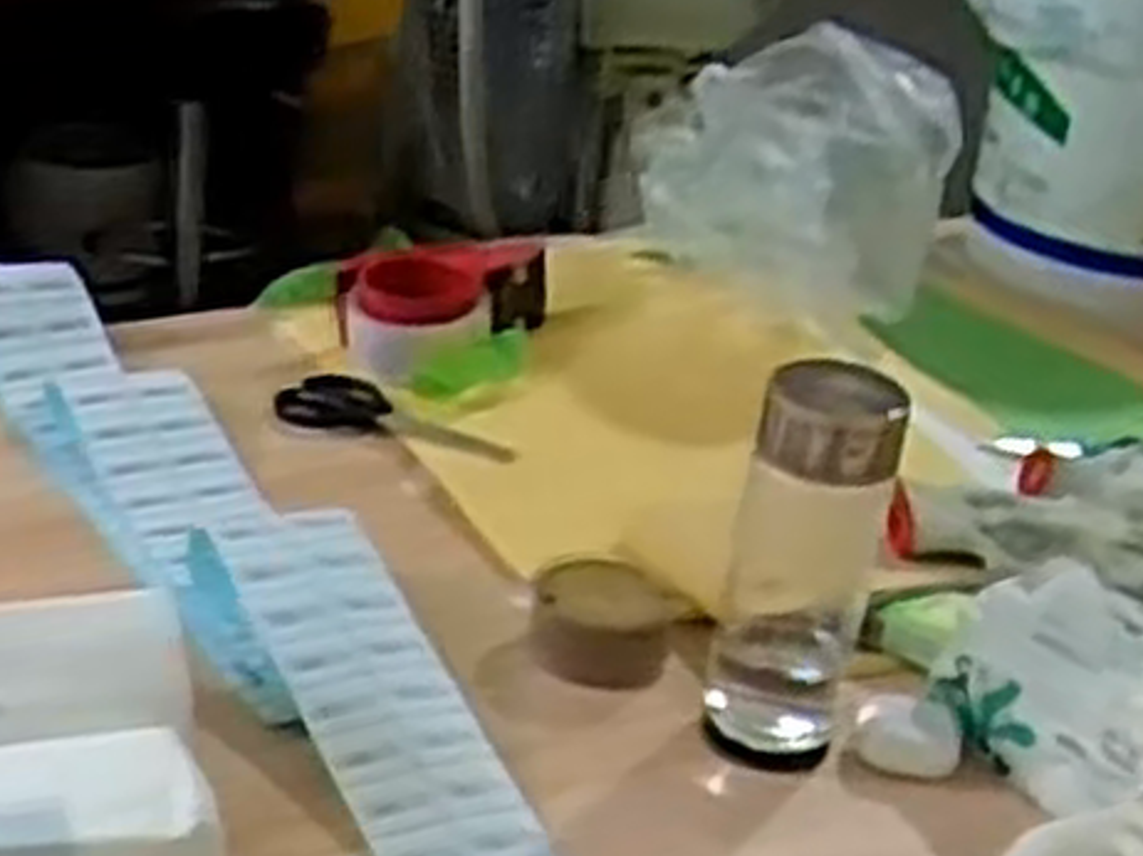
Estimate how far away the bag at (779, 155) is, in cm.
129.8
